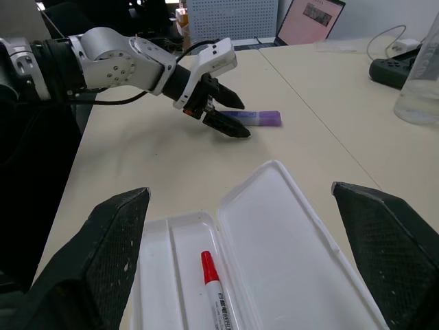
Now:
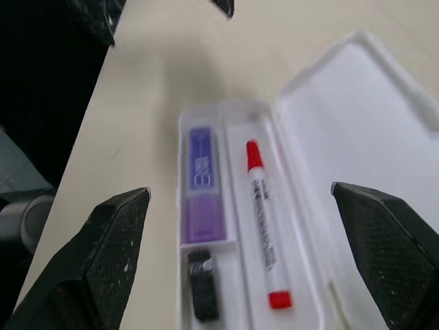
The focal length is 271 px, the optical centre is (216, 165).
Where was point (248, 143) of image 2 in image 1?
[203, 253]
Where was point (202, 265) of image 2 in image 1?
out of view
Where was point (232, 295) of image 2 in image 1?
out of view
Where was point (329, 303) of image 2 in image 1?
out of view
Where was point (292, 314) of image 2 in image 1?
out of view
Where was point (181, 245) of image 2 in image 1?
out of view
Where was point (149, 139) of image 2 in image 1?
hidden
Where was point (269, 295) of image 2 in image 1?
out of view
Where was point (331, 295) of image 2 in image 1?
out of view
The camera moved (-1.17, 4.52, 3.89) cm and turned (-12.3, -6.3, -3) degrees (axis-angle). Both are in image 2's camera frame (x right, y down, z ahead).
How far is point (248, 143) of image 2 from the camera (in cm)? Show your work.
In image 1: (203, 253)
Lens distortion: small
With the camera's turn undone = (203, 253) rotated by (12.3, 6.3, 3) degrees = (230, 192)
Disparity in y = 192 − 143 = 49 px
Pixels from centre = 192 − 165 = 27 px
Depth = (focal length × move down − pixels from centre × move ahead) ÷ disparity = (271 × 4.52 − 27 × 3.89) ÷ 49 = (1224.92 − 105.03) ÷ 49 = 1119.89 ÷ 49 = 22.9 cm
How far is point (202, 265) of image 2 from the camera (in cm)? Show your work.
In image 1: out of view, so can't triangulate
Depth ≈ 17.5 cm
